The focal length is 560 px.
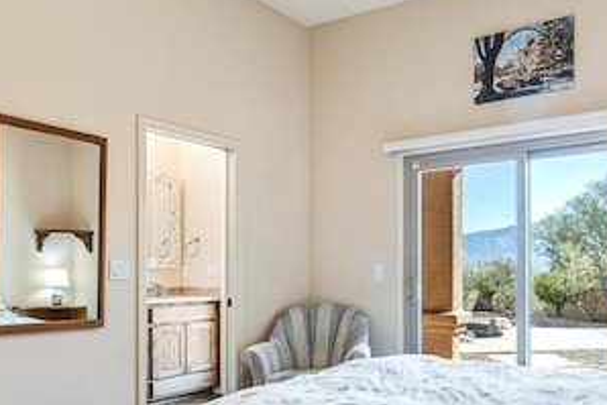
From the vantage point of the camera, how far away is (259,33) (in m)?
4.61

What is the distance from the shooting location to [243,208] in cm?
429

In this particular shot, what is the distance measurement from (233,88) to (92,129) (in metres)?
1.18

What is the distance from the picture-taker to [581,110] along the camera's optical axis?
3573 mm

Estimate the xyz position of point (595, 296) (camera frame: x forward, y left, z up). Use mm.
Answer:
(3511, -1964, -623)

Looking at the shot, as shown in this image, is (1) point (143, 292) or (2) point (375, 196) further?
(2) point (375, 196)

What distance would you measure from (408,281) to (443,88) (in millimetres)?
1462

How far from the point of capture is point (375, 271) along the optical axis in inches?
172

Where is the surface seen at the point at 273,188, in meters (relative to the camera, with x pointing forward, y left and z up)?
(4.55, 0.21, 0.09)

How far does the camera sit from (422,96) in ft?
14.2

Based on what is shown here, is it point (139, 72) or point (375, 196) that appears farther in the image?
point (375, 196)

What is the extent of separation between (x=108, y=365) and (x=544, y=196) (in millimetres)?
3031

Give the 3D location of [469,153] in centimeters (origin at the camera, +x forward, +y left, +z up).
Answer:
(411, -124, 34)

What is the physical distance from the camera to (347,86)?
4765 mm

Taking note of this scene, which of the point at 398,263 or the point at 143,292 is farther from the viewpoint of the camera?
the point at 398,263

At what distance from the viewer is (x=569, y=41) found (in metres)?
3.69

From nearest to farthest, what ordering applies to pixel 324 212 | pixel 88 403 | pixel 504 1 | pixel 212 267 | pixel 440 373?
pixel 440 373 < pixel 88 403 < pixel 504 1 < pixel 324 212 < pixel 212 267

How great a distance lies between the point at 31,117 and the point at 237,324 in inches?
72.5

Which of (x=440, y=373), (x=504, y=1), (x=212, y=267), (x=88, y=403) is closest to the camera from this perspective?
(x=440, y=373)

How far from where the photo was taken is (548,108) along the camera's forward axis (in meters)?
3.72

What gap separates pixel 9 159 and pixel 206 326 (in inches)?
103

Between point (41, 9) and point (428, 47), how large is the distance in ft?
8.27

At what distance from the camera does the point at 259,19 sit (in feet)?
15.2
